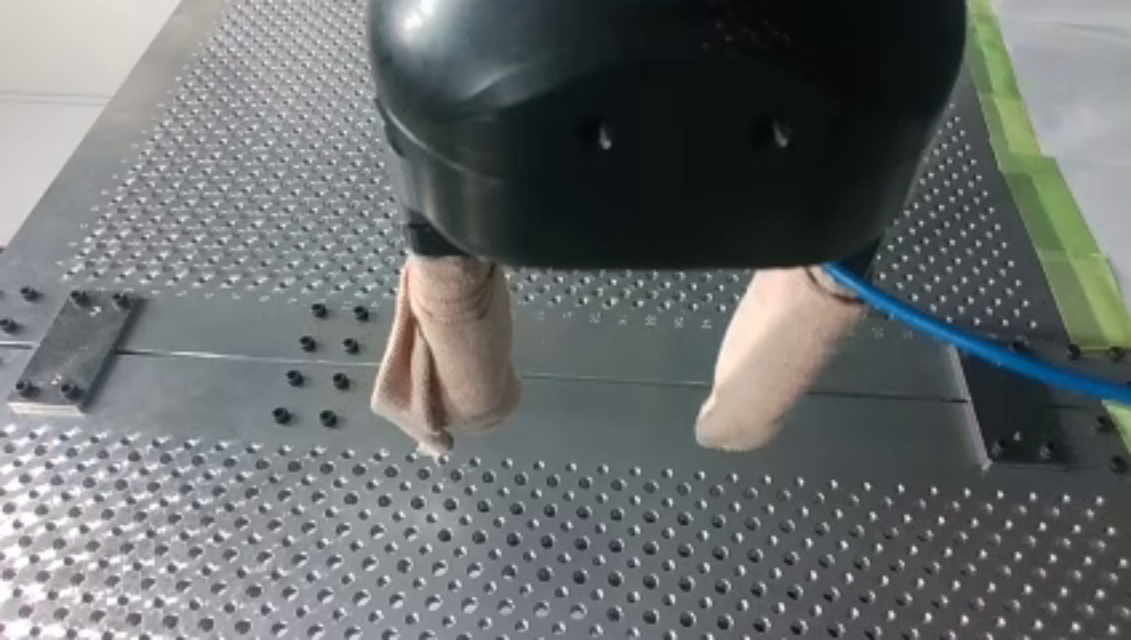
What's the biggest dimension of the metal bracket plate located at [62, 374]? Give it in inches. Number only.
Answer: 3.9
